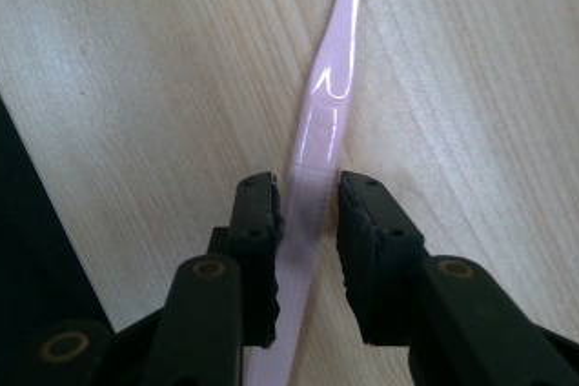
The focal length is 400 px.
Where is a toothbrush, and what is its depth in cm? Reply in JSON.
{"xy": [328, 93], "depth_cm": 11.0}
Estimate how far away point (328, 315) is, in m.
0.122
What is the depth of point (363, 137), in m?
0.113
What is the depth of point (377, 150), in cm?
11.3
